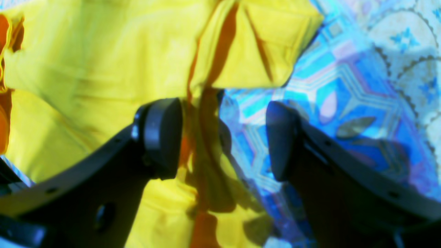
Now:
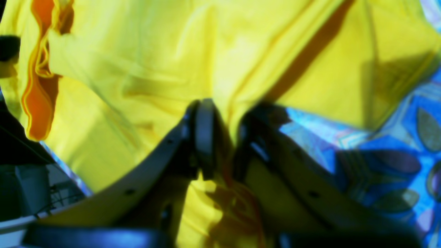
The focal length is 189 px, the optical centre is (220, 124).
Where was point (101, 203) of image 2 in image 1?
on the gripper
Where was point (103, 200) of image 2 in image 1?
on the gripper
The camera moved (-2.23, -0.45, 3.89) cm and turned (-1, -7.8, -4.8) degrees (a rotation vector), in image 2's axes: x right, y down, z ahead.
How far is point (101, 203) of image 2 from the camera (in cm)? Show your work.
In image 1: it moves with the camera, so can't triangulate
Depth by eye ≈ 5.1 cm
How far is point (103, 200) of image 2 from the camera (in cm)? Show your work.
In image 1: it moves with the camera, so can't triangulate
Depth by eye ≈ 5.2 cm
